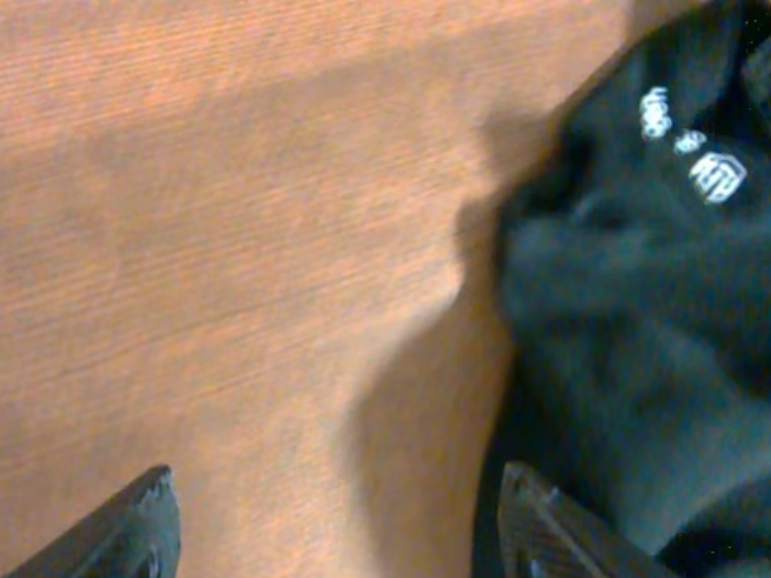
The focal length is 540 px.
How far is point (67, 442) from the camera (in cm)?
18.8
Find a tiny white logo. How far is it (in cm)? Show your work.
Location: (658, 124)
Edges: (651, 89), (658, 137)
Span in the image = sqrt((658 - 651)**2 + (137 - 89)**2) = 49 px
Physical span ~ 2.2 cm
Distance = focal length * physical span / span in the image = 540 * 2.2 / 49 = 24.2 cm
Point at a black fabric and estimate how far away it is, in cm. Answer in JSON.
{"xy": [686, 249], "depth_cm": 24.4}
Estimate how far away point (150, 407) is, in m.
0.196
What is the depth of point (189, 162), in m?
0.204
